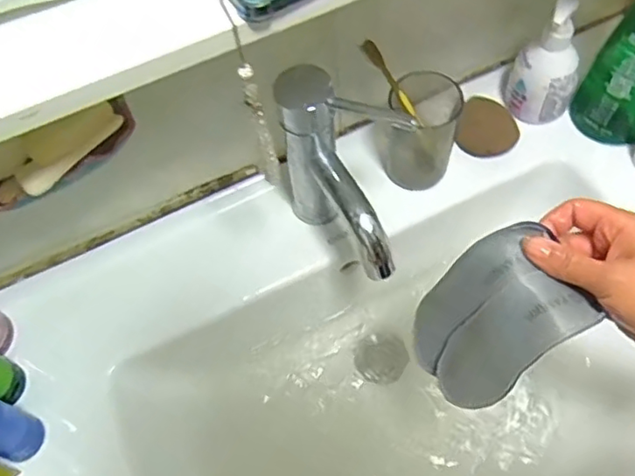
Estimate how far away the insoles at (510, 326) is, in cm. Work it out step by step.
Opposite edges: (414, 349), (554, 238)
Real size ~ 13.3 cm
Size in the image = sqrt((554 - 414)**2 + (349 - 238)**2) = 179 px
Focal length ~ 610 px
Depth = focal length * real size / size in the image = 610 * 13.3 / 179 = 45.3 cm
